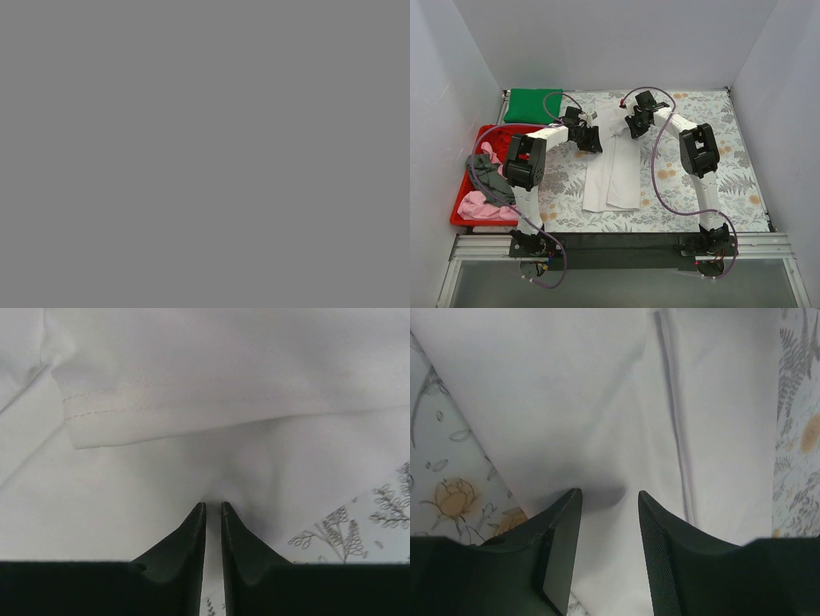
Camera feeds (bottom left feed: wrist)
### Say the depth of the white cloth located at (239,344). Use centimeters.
about 12.9 cm

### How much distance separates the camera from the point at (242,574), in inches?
about 2.6 in

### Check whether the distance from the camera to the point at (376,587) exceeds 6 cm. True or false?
false

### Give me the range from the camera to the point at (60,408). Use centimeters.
about 14.8 cm

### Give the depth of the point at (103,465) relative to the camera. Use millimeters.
about 154 mm

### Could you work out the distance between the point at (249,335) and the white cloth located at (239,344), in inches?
about 0.2 in

